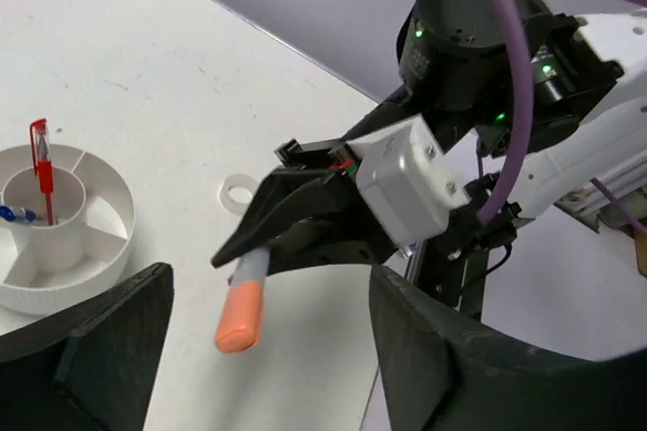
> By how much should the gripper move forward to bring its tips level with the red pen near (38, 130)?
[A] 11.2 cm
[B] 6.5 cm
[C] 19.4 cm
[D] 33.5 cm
[C]
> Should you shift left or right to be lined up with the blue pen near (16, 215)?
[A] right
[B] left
[B]
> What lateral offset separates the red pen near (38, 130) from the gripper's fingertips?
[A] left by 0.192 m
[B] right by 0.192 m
[A]
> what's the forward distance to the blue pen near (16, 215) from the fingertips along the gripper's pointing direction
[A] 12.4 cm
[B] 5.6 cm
[A]
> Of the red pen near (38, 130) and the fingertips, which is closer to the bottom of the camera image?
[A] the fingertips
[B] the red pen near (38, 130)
[A]
